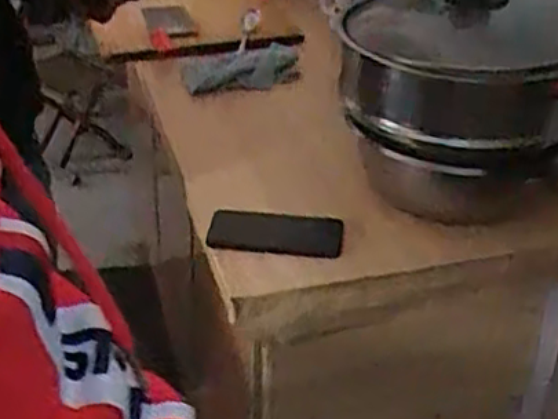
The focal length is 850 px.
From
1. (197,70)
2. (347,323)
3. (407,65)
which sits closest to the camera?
(407,65)

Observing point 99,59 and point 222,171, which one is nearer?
point 222,171

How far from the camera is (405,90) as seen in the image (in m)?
0.90

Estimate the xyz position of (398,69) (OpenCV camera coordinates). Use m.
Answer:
(0.125, -0.146, 0.889)

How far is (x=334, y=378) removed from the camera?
1036 millimetres

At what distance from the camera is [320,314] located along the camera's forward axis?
3.124ft

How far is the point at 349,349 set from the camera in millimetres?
1014

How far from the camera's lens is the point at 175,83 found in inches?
51.66

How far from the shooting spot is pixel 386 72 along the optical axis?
89.5 cm

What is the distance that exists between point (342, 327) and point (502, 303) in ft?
0.70

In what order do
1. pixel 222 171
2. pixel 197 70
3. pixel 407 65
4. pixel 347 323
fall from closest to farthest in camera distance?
pixel 407 65, pixel 347 323, pixel 222 171, pixel 197 70

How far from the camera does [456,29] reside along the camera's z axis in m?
0.98

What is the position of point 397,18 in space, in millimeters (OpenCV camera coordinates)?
(144, -231, 1030)

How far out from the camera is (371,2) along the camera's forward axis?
41.85 inches

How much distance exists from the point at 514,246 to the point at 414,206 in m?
0.12

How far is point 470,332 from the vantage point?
1070mm

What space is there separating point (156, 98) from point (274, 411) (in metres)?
0.53

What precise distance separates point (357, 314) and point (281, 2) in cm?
76.0

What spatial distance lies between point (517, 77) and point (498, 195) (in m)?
0.15

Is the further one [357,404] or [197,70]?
[197,70]

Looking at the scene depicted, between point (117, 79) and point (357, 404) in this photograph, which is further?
point (117, 79)

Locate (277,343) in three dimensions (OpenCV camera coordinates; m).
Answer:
(-0.002, 0.152, 0.964)

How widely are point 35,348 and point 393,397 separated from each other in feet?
2.87
